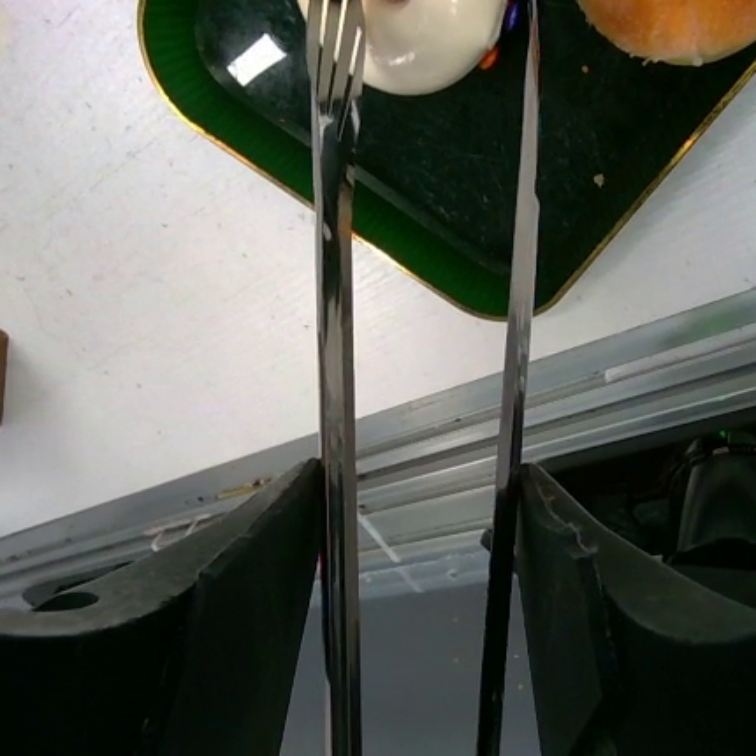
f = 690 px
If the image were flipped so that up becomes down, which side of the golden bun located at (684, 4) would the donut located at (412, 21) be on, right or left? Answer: left
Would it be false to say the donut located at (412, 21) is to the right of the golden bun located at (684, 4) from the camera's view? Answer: yes
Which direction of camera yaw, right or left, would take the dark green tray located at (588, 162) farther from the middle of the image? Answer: left
